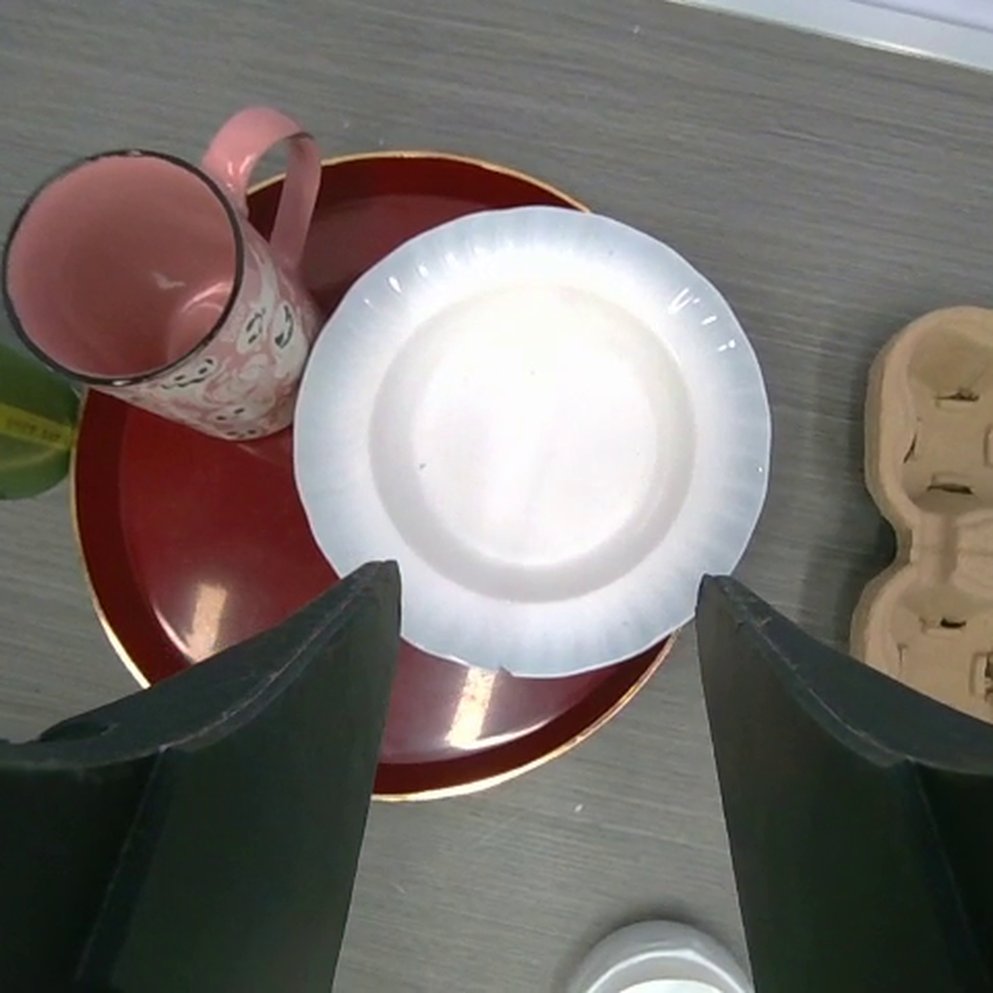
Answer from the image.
Operator: Along the line the hand is pointing, how far ahead of the fingertips does the small pink cup at (x=145, y=290) lie? [cm] Leave out the unit.
Robot: 18.1
Operator: distance gripper fingertips→the red plate at (x=199, y=553)? [cm] Leave out the unit.
Robot: 29.5
Operator: Could you work out how far sideways the hand has to go to line up with the white lid at (x=654, y=956)? [cm]
Robot: right by 4.4
Operator: hmm, the small pink cup at (x=145, y=290)... left of my hand or right?
Robot: left
